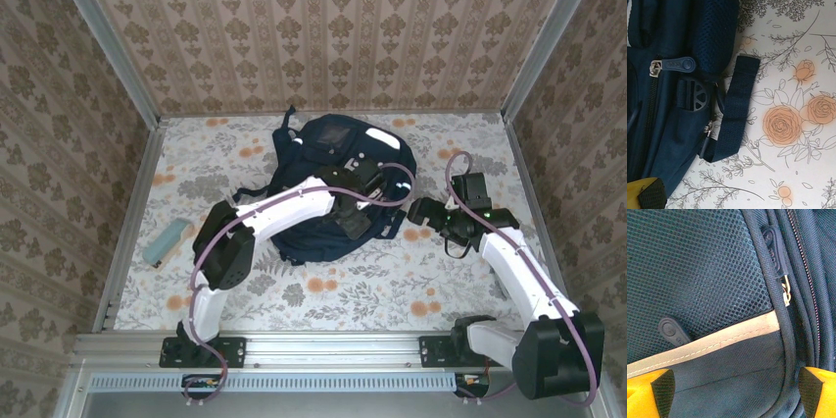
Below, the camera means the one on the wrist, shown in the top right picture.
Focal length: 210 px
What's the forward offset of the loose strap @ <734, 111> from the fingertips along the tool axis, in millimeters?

122 mm

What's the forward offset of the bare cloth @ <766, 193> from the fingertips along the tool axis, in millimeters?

87 mm

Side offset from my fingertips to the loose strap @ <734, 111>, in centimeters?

2.8 cm to the left

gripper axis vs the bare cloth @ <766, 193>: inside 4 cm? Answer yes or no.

No

